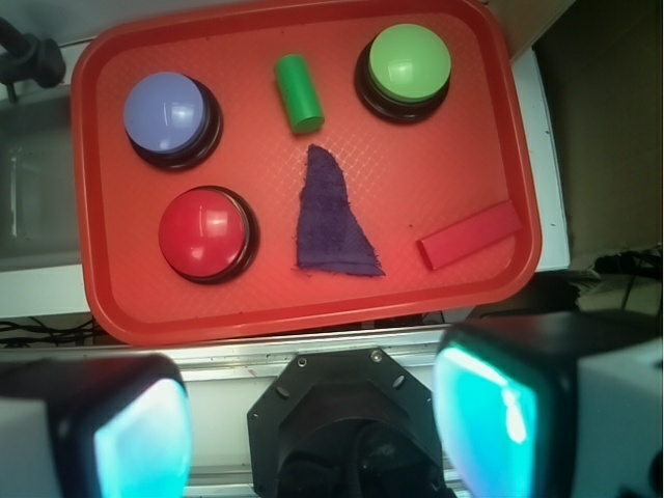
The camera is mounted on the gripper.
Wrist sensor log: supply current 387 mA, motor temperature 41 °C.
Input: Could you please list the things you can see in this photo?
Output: There is a tray holding three round buttons in blue, red and green, a green cylinder, a red block and a dark purple piece of cloth, with the gripper's fingers at the bottom edge.
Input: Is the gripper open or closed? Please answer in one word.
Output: Open
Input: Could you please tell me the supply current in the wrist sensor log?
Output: The supply current is 387 mA.
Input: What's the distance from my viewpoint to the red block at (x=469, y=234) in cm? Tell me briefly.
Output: Approximately 29.8 cm.
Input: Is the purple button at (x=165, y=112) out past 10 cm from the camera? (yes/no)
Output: yes
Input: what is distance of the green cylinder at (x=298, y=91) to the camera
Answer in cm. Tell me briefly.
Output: Around 28.3 cm.
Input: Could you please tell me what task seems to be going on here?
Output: The gripper seems to be positioned over a tray of objects, perhaps to pick one up or press a button.
